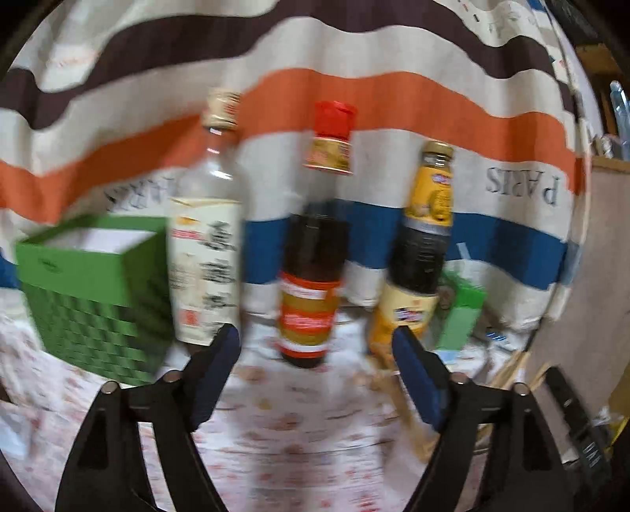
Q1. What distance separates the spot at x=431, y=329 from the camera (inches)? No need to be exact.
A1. 11 in

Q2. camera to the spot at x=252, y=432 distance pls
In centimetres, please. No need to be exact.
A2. 23 cm

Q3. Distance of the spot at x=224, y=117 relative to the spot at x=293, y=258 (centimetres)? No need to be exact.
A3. 14 cm

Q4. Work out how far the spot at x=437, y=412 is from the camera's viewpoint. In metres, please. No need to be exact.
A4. 0.06 m

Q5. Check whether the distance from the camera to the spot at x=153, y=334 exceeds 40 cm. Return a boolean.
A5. False

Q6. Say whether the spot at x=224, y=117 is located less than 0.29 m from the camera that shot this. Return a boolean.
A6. True

